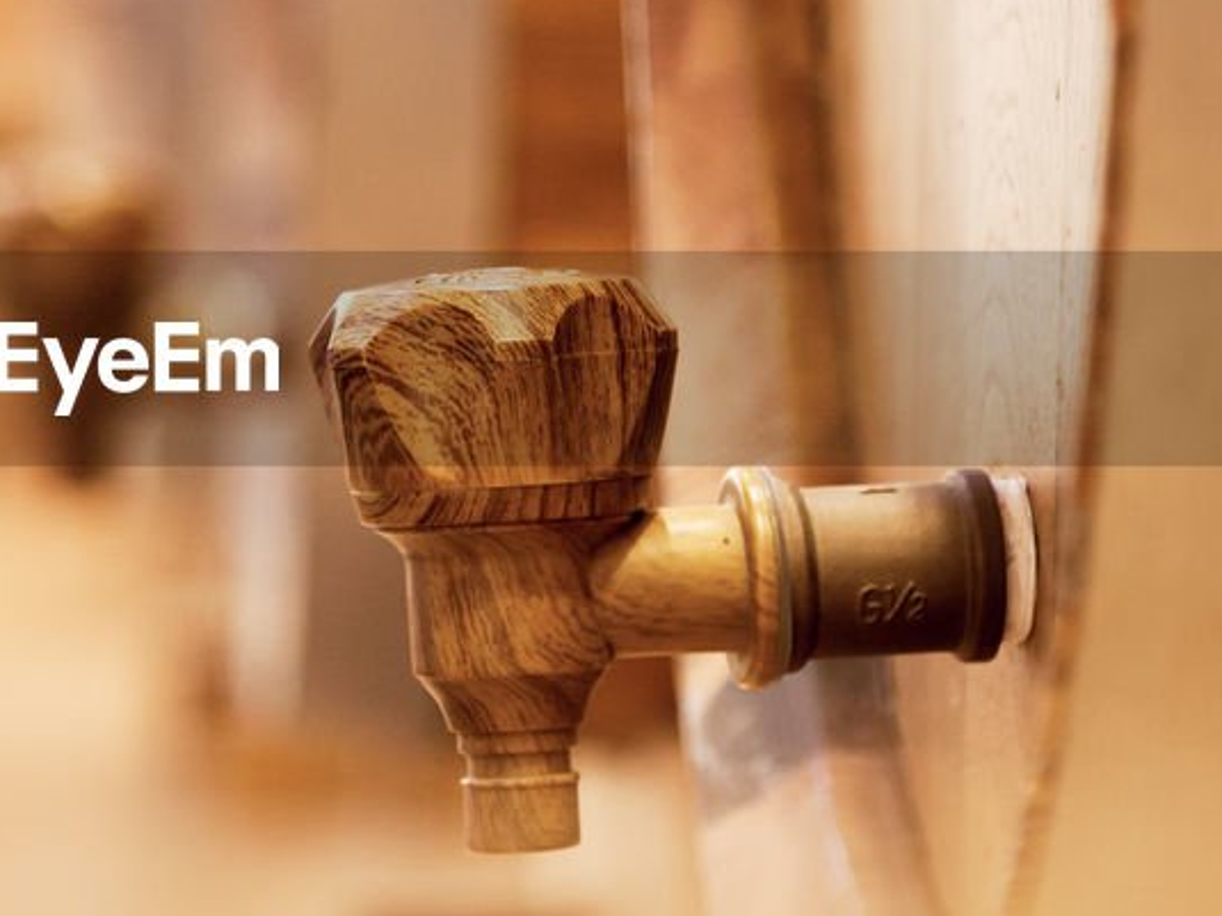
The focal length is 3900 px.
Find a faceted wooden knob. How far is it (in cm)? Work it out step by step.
Location: (496, 396)
Edge pixels: (327, 400), (672, 391)
Apparent size = sqrt((672 - 327)^2 + (400 - 391)^2) = 345 px
Physical size: about 4.5 cm
Distance from the camera = focal length * physical size / apparent size = 3900 * 4.5 / 345 = 50.9 cm
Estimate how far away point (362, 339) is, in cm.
50.6
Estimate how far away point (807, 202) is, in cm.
62.3
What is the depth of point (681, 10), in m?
0.623
